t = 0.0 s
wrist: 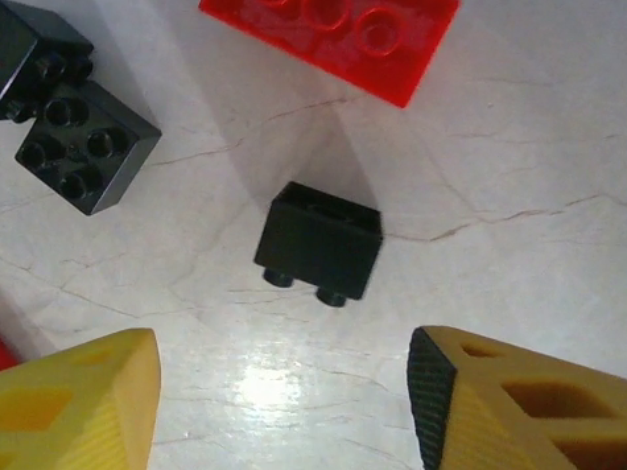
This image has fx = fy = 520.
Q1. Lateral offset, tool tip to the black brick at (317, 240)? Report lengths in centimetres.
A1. Right 0.9 cm.

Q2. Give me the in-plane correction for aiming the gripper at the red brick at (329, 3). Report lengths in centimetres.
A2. Right 1.3 cm, up 4.8 cm.

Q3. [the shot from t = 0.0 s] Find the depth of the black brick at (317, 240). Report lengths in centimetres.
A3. Around 13.9 cm.

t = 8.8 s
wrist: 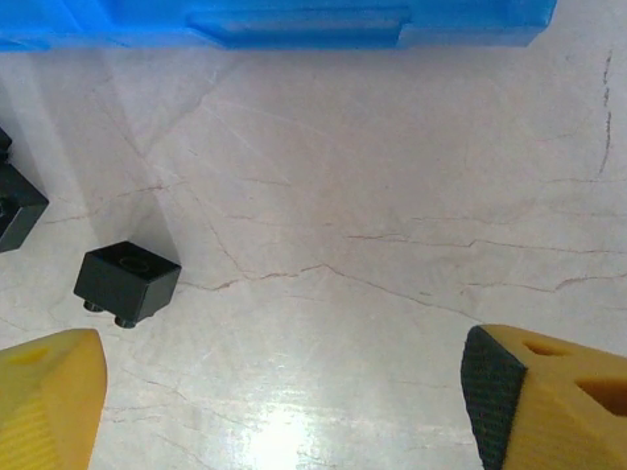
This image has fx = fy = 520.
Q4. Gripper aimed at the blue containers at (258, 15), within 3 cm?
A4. No.

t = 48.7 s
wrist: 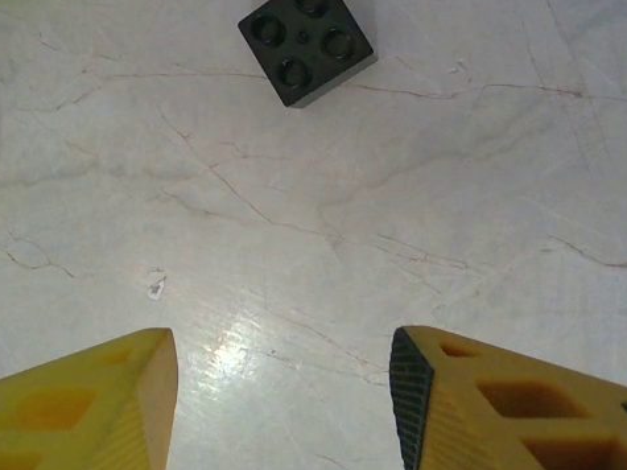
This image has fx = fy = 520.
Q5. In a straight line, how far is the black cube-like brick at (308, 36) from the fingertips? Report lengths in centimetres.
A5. Around 9.7 cm.

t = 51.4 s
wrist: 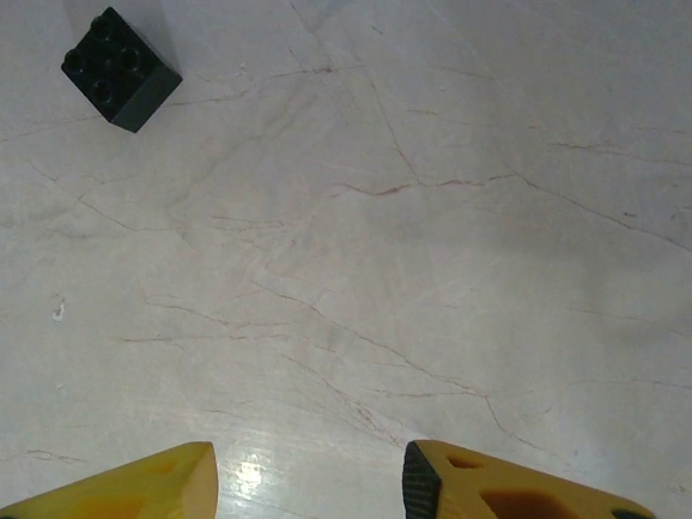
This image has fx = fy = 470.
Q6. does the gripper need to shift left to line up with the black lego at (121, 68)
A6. Yes.

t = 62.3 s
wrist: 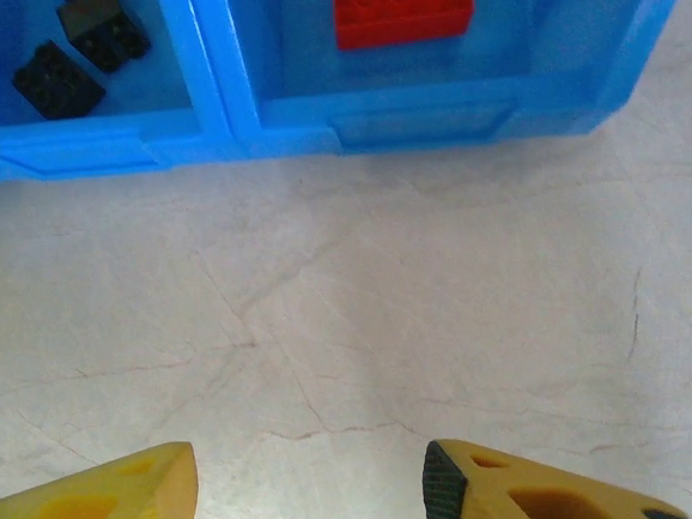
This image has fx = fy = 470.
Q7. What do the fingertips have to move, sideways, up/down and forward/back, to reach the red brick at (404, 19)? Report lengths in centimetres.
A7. Right 4.5 cm, up 8.9 cm, forward 18.5 cm.

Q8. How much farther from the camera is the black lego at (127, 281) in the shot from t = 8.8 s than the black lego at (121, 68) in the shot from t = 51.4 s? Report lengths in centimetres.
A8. 3.4 cm.

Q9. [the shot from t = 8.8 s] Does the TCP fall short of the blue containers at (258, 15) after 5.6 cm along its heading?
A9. Yes.

